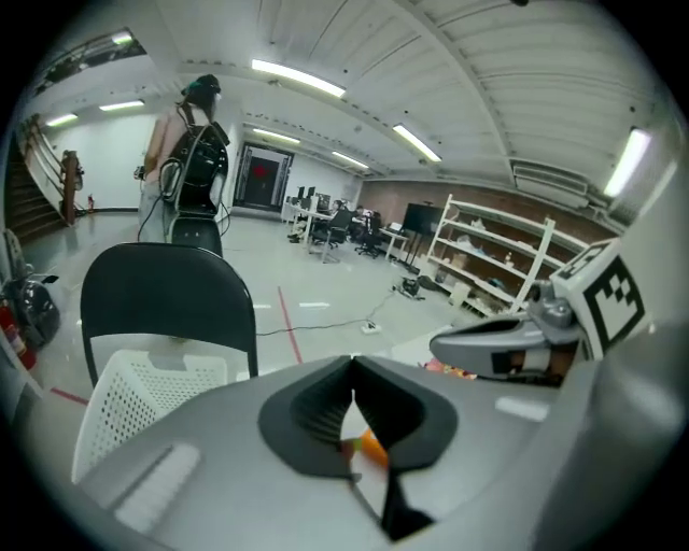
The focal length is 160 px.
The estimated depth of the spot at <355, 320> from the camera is one hundred fifty-one centimetres.
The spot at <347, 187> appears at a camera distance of five hundred forty-nine centimetres.
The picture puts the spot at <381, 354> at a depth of sixty-one centimetres.
